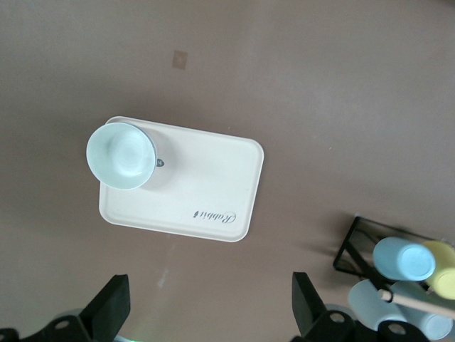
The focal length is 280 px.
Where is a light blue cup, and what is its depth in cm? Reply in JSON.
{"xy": [400, 259], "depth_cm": 44.2}
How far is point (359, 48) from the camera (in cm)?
48.7
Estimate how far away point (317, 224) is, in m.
0.583
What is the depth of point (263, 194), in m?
0.562
